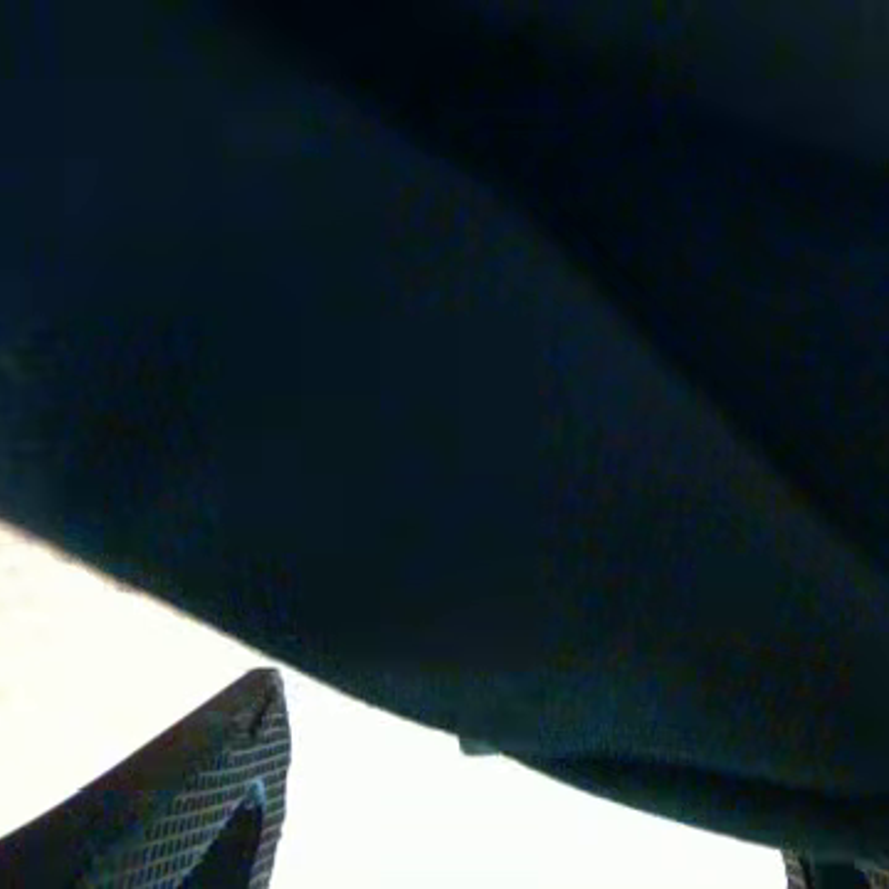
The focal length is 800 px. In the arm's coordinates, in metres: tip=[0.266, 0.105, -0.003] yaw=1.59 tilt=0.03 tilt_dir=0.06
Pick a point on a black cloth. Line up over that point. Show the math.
Black cloth: at (574, 346)
Spot straight below the gripper: (529, 735)
Gap right in the picture: about 0.005 m
Gap up in the picture: about 0.046 m
Picture right, in the arm's axes = (cos(yaw), sin(yaw)) = (cos(1.59), sin(1.59)) = (-0.019, 1.000)
Picture up, in the arm's axes = (-sin(yaw), cos(yaw)) = (-1.000, -0.019)
Move = gap right * picture right + gap up * picture up = 0.005 * (-0.019, 1.000) + 0.046 * (-1.000, -0.019) = (-0.046, 0.004) m
New position = tip + move = (0.266, 0.105) + (-0.046, 0.004) = (0.220, 0.109) m
Distance to move = sqrt((-0.046)^2 + 0.004^2) = 0.046 m
Lined up before the move (within 0.02 m)? 0.046 >= 0.02, so no
